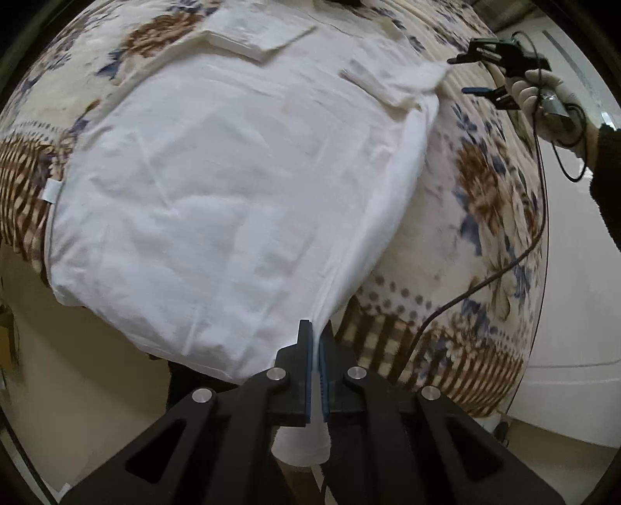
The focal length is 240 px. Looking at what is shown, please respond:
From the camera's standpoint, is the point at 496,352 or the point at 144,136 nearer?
the point at 144,136

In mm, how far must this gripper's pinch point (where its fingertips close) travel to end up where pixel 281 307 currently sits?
91

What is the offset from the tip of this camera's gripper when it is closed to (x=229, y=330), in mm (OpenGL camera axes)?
(-77, -28, -73)

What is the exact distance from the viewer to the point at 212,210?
0.670 feet

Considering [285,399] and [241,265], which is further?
[241,265]

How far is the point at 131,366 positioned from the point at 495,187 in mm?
1255

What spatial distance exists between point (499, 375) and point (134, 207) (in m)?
0.62

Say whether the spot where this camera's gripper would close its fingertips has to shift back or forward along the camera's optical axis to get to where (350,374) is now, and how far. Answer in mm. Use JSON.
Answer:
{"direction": "back", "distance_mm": 55}

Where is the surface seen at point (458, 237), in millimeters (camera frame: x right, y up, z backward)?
(202, 35, -285)

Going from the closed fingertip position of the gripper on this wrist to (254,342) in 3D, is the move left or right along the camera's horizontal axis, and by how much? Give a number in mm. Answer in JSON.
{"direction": "left", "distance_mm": 54}

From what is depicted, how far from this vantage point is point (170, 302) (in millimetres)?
192

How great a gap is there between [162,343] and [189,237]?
0.362 ft

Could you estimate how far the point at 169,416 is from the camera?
51 millimetres

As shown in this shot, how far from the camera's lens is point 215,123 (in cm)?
20.7

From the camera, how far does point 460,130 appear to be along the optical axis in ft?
1.02

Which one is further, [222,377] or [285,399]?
[222,377]

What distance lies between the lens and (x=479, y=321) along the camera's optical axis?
0.965 feet

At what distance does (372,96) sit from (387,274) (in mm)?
241

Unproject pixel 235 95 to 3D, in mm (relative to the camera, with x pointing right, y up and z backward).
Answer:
(-89, 192, -213)

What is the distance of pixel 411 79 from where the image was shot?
0.878 ft

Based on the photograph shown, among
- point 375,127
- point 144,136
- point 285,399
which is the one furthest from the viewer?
point 375,127

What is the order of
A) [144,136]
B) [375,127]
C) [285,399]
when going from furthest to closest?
[375,127] → [144,136] → [285,399]

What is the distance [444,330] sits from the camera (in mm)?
272

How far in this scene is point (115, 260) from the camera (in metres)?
0.18

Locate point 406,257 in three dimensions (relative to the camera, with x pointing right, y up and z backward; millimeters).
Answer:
(107, 6, -259)

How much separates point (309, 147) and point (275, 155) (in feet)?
0.13

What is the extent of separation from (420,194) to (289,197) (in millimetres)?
167
